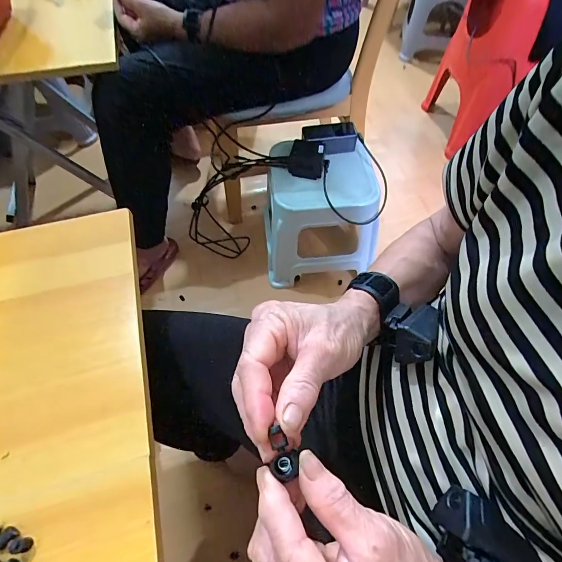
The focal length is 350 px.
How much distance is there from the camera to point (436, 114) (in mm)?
1481

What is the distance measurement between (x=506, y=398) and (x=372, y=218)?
0.613 metres

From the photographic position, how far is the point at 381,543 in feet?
0.536

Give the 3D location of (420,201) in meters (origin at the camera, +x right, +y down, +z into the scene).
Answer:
(0.461, -0.259, 1.117)

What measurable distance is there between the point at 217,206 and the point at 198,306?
0.357 metres

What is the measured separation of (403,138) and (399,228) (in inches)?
24.31

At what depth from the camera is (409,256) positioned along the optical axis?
341 mm

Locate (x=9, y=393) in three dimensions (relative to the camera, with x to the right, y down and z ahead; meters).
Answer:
(-0.242, 0.101, 0.327)

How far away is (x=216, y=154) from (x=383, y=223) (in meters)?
0.531

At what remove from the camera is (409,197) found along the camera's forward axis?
3.690ft

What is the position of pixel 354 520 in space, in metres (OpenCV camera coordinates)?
(0.039, 0.126, 0.174)

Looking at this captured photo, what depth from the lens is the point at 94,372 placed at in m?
0.333

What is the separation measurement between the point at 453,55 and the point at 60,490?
4.958 ft

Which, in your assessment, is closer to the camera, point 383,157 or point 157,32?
point 157,32

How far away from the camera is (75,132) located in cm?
125.4

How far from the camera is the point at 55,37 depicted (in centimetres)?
82.5

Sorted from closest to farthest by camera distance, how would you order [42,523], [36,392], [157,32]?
[42,523] < [36,392] < [157,32]

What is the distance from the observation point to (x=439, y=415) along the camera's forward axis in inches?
10.34

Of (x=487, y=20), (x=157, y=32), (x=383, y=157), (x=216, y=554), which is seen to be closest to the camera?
(x=216, y=554)

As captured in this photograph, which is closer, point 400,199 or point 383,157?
point 400,199

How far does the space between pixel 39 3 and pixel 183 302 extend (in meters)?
0.694

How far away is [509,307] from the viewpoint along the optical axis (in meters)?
0.199
